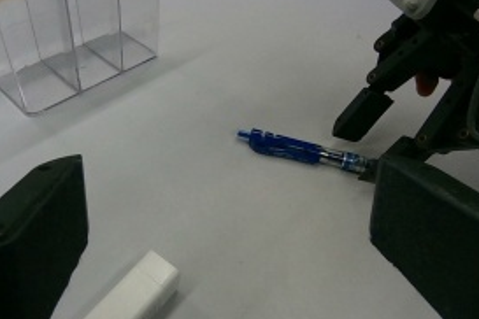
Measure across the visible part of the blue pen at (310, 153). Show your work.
True span ≈ 9.3 cm
Opposite edges: (237, 135), (368, 168)
Span in the image = √((368 - 237)² + (168 - 135)²) = 135 px
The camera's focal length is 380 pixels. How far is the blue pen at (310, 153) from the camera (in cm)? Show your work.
Distance from the camera = focal length × true span / span in the image = 380 × 9.3 / 135 = 26.2 cm
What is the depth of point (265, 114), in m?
0.301
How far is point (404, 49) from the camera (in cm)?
22.9
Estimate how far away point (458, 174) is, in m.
0.275
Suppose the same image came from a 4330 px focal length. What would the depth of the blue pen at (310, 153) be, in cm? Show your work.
Distance from the camera = focal length × true span / span in the image = 4330 × 9.3 / 135 = 298.3 cm
